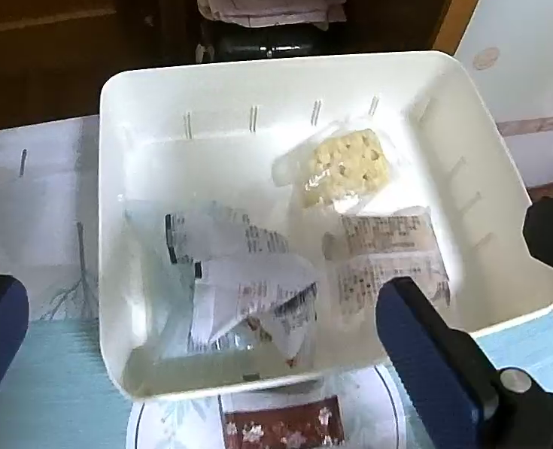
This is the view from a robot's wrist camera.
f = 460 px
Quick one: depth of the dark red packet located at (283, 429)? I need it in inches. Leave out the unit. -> 11.9
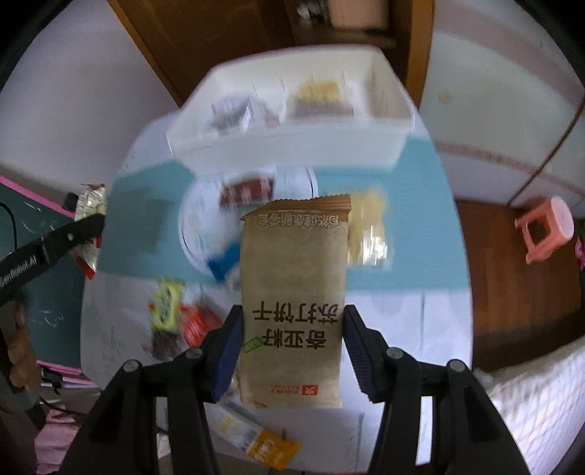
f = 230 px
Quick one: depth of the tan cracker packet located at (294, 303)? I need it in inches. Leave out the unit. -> 4.4
